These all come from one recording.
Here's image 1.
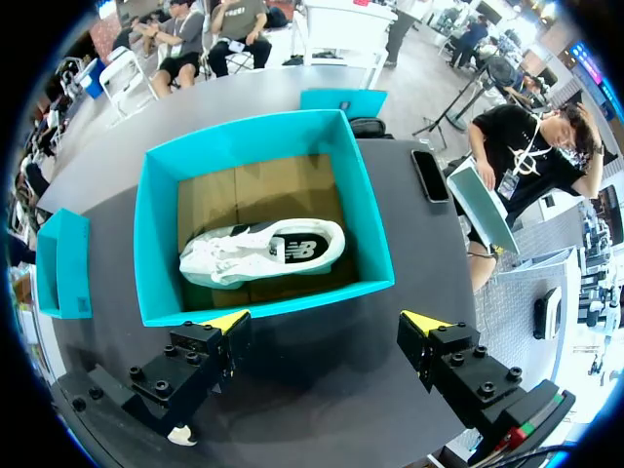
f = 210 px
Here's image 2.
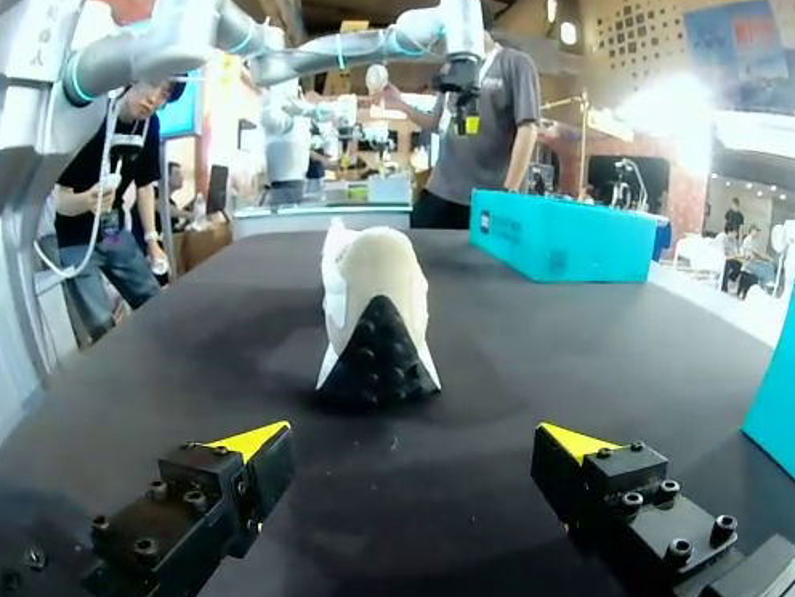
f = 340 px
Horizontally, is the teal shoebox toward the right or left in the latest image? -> Right.
